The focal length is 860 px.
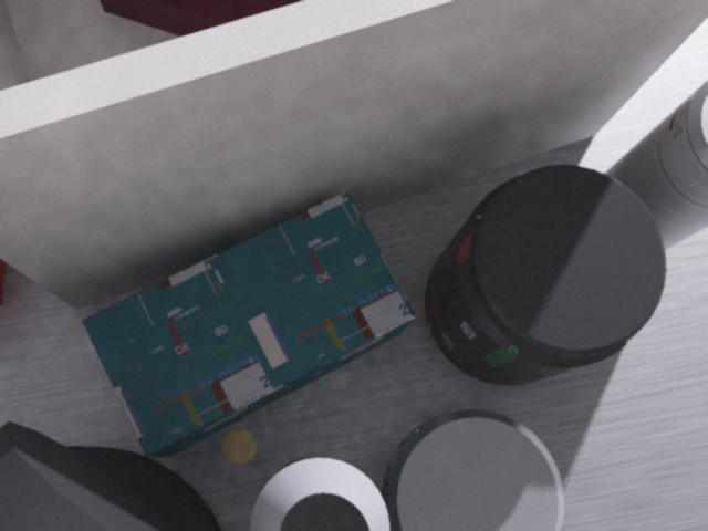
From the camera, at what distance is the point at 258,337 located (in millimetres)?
378

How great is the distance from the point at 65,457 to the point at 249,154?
141 mm

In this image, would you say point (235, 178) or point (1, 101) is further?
point (235, 178)

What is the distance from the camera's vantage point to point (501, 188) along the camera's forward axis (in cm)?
37.1

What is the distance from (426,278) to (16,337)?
215 mm

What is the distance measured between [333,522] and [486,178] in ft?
0.824

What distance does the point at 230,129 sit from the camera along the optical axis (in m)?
0.289

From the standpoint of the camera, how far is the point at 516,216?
0.349 metres

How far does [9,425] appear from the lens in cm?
32.2

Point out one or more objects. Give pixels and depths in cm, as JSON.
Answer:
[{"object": "coin", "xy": [239, 446], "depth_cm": 43.5}, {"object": "jar", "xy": [545, 277], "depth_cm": 34.5}, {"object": "box", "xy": [248, 325], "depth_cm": 37.9}]

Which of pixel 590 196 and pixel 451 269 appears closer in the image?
pixel 590 196

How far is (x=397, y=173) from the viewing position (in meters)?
0.415

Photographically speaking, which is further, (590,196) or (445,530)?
(445,530)

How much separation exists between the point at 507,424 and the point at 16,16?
342 mm

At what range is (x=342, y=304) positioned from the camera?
1.260 ft

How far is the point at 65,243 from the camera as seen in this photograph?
34.0 cm

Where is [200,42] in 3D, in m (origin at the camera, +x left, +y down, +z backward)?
(0.044, -0.064, -0.246)

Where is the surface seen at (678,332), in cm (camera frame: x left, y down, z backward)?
(-17.6, 3.6, -46.7)
